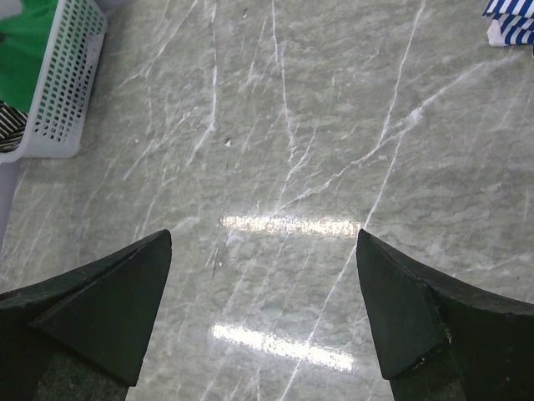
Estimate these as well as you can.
1. In the photo, does the striped cloth at pixel (512,24) appear to the left of the hand?
no
2. I need the approach-axis distance from the fingertips to the striped cloth at pixel (512,24). Report lengths in centimeters.
22.6 cm
